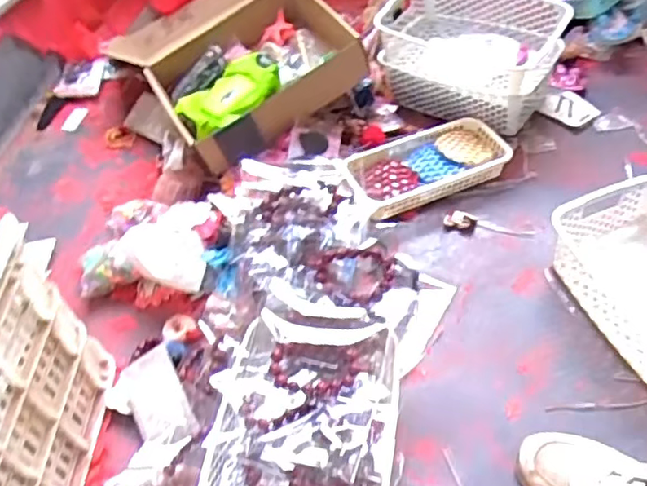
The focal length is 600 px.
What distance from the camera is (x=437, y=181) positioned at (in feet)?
3.186

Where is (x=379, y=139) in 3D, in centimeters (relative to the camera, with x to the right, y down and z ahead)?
(10.1, -18.7, 108.2)

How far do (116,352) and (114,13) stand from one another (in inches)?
38.24

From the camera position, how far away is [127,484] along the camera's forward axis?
0.675m

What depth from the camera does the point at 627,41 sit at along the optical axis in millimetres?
1177

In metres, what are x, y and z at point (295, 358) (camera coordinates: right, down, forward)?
(-0.032, 0.131, 0.680)

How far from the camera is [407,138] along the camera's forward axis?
104.3 centimetres

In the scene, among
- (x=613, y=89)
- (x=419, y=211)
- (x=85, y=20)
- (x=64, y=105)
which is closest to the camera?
(x=419, y=211)

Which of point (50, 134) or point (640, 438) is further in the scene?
point (50, 134)

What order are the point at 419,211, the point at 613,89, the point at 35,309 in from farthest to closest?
the point at 613,89, the point at 419,211, the point at 35,309

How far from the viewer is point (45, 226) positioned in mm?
1056

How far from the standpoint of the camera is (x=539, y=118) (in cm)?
109.6

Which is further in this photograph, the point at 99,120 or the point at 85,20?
the point at 85,20

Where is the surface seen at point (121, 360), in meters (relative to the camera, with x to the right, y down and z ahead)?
(-0.284, 0.164, 0.839)

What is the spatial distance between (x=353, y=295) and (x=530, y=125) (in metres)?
0.583

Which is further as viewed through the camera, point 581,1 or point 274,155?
point 581,1

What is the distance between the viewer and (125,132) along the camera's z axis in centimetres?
117.7

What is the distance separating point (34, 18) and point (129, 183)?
1.554 feet

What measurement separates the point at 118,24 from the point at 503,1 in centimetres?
93.5

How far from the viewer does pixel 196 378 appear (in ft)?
2.593

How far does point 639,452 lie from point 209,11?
1208 mm

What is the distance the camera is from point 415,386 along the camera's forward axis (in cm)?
78.4

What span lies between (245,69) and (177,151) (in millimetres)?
208
